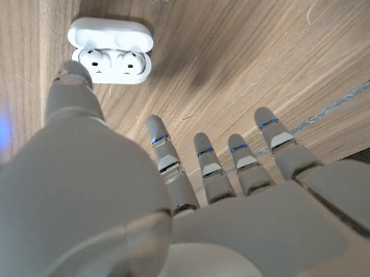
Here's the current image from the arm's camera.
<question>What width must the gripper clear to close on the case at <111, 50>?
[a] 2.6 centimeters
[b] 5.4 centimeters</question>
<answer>[b]</answer>
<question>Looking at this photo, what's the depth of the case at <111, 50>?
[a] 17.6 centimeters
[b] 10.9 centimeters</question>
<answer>[a]</answer>
